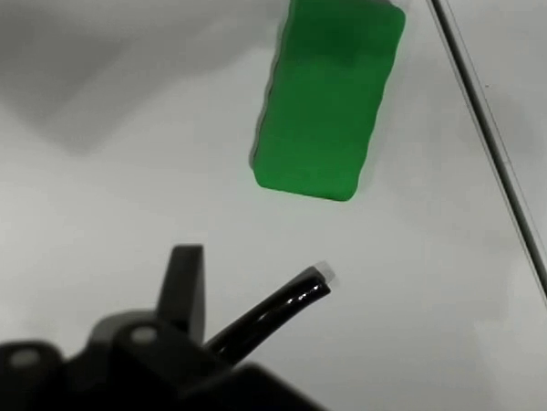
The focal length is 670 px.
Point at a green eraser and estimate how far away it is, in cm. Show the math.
Pixel: (343, 26)
Opposite edges: (271, 81), (378, 106)
Apparent span = sqrt((378 - 271)^2 + (106 - 81)^2) = 110 px
Real span ≈ 5.5 cm
Depth = focal length * real span / apparent span = 670 * 5.5 / 110 = 33.5 cm
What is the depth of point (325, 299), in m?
0.402
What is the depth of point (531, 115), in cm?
37.1
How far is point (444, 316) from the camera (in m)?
0.414
